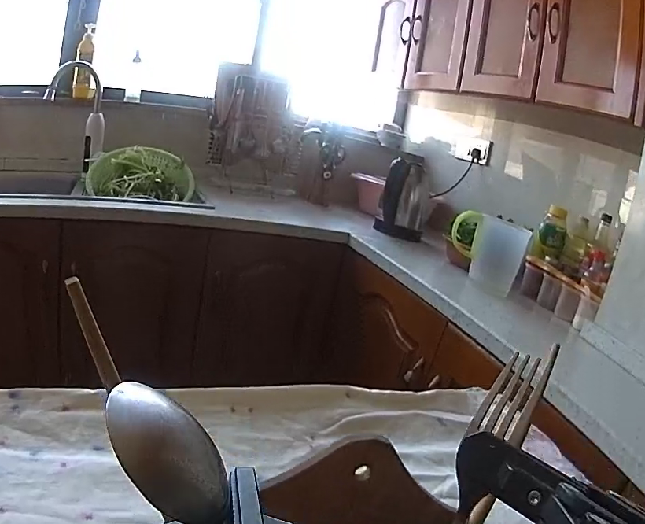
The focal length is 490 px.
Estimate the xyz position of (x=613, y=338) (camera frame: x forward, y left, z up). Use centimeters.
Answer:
(87.6, -61.7, -12.0)

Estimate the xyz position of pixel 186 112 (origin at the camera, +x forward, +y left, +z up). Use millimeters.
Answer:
(1551, 431, 517)

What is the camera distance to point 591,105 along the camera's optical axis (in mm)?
902

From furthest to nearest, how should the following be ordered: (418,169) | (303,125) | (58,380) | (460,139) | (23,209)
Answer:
(460,139)
(303,125)
(418,169)
(58,380)
(23,209)

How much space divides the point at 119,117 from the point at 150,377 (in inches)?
34.04

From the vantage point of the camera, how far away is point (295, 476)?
0.555 ft

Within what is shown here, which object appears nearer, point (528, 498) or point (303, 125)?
point (528, 498)

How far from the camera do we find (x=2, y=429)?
1.110ft

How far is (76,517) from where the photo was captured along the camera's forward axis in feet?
0.93

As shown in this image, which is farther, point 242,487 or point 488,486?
point 488,486

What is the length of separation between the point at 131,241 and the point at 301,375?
24.21 inches

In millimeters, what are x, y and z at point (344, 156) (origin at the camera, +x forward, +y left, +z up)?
(1663, -86, 367)

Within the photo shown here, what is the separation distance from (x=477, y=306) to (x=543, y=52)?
26.01 inches

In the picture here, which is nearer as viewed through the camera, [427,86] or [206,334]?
[206,334]

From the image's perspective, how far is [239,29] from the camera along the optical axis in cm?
170.4

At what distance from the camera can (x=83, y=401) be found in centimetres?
39.7

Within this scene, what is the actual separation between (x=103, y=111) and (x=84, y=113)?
6.5 centimetres

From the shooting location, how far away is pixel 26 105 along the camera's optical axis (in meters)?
1.31

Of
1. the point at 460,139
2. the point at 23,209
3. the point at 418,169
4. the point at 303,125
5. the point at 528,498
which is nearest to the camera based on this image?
the point at 528,498

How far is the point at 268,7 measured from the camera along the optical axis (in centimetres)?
171.4

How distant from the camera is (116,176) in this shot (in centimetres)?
126.9

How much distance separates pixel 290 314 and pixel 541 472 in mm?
1161

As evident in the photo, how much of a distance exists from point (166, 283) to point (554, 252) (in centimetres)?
102.4
